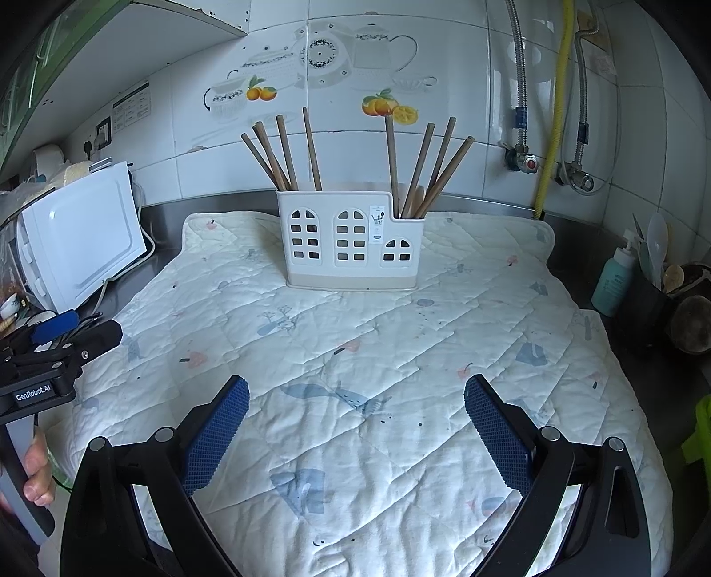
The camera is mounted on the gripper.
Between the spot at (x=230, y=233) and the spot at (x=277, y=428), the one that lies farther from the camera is the spot at (x=230, y=233).
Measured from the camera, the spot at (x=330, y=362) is 275 mm away.
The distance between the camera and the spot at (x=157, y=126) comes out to 418 mm.
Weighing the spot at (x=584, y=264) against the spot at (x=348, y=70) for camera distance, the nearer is the spot at (x=348, y=70).
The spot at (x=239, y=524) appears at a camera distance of 134 mm.
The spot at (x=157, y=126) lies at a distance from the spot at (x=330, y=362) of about 666 mm.
